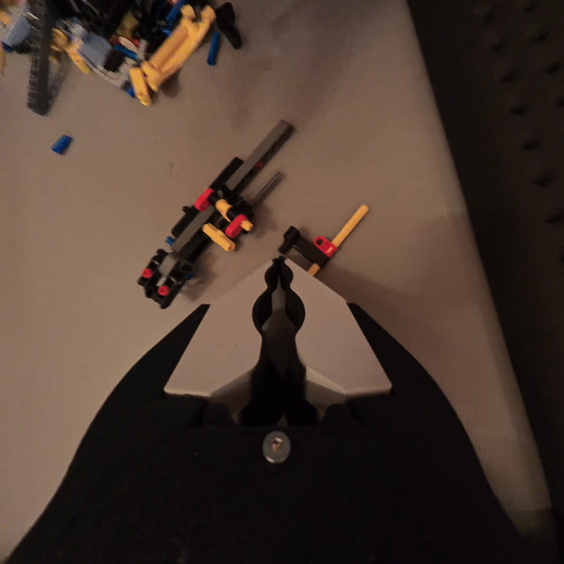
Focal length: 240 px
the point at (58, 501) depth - 0.05 m
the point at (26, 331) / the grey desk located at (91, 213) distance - 0.10 m
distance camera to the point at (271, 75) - 0.18 m
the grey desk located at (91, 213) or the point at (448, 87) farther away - the grey desk located at (91, 213)
